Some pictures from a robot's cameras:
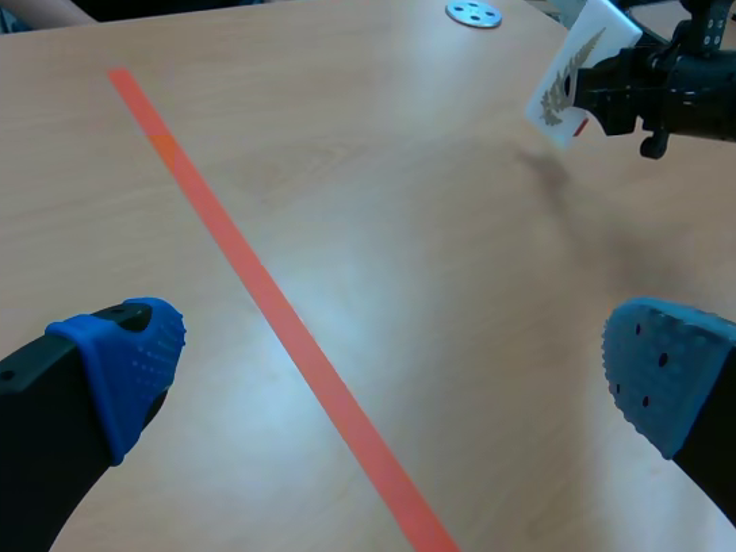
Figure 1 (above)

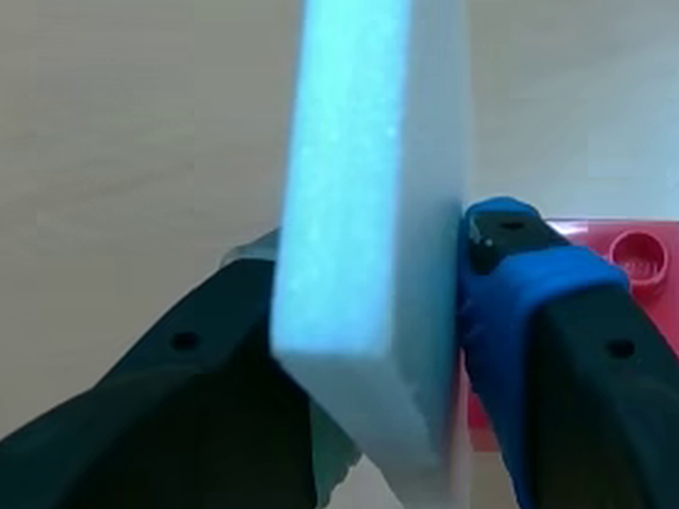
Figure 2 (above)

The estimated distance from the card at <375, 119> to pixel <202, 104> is 16.8 centimetres.
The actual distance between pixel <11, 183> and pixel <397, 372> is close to 18.2 centimetres.
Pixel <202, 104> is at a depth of 23.5 centimetres.
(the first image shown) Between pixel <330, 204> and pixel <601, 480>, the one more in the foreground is pixel <601, 480>.
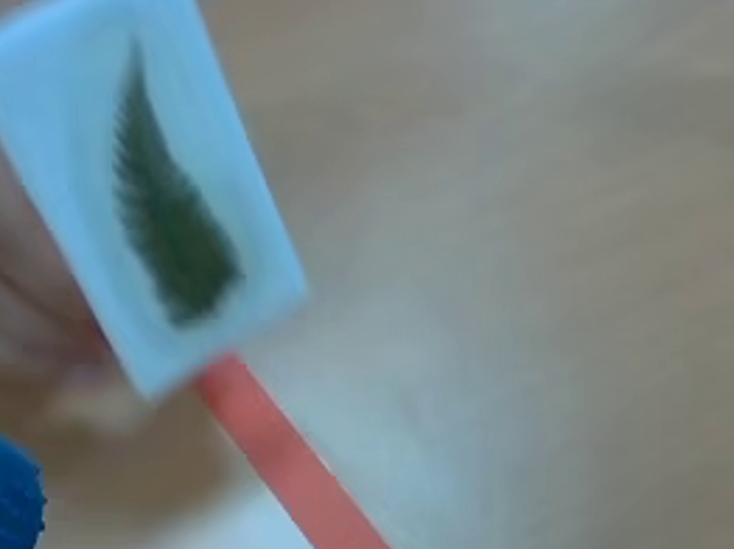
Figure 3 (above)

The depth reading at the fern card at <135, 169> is 28.7 centimetres.
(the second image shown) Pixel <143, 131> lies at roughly 23.5 centimetres from the camera.
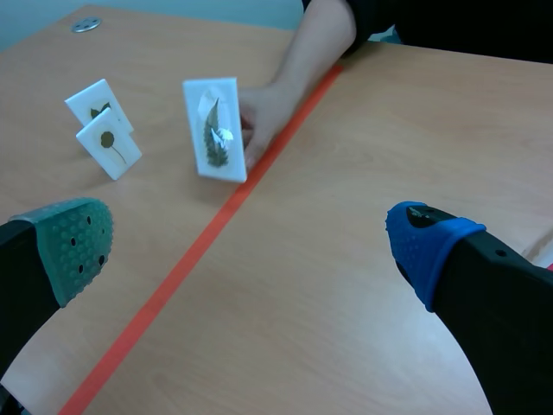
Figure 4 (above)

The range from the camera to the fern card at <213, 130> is 37.9 centimetres.
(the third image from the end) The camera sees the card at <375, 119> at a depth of 7.2 centimetres.
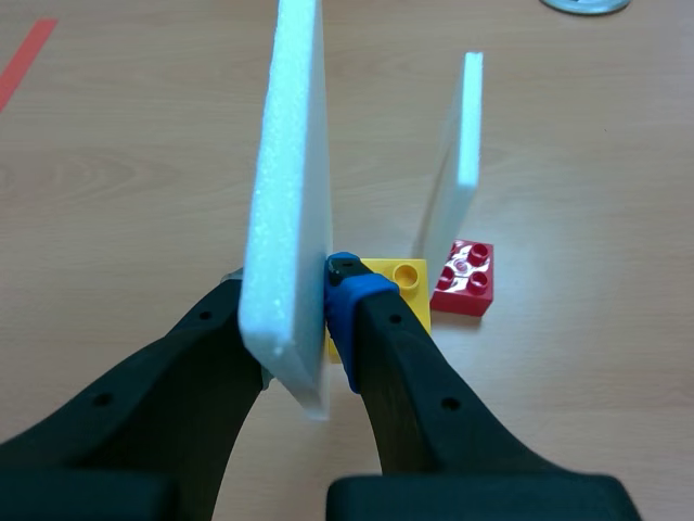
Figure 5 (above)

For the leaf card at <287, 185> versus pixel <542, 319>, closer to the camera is the leaf card at <287, 185>.
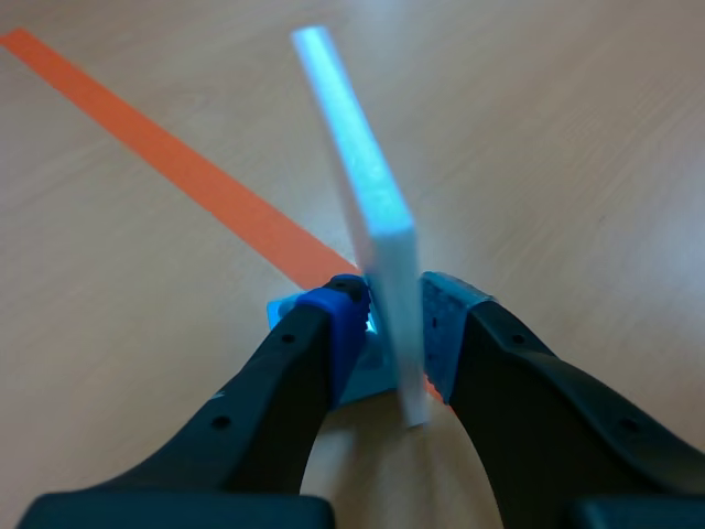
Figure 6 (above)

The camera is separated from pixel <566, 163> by 17.5 centimetres.
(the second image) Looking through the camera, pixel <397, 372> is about 7.4 centimetres away.
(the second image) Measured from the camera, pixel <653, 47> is 21.5 centimetres away.
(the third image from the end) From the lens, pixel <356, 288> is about 34.1 centimetres away.
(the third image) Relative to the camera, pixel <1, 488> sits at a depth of 9.9 centimetres.
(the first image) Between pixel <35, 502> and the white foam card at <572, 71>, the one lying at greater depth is the white foam card at <572, 71>.
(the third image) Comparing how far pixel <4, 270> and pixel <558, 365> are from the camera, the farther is pixel <558, 365>.
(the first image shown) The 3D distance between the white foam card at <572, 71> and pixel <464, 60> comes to 15.9 centimetres.
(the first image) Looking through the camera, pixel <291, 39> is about 54.9 centimetres away.
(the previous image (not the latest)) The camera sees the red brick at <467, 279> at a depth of 21.0 centimetres.
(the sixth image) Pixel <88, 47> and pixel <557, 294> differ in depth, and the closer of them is pixel <557, 294>.
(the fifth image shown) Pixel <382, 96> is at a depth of 32.1 centimetres.
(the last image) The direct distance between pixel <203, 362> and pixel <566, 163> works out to 15.8 centimetres.
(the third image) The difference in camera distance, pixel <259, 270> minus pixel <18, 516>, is 21.7 centimetres.
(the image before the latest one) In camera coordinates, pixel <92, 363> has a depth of 21.8 centimetres.
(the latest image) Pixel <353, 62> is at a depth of 22.9 centimetres.
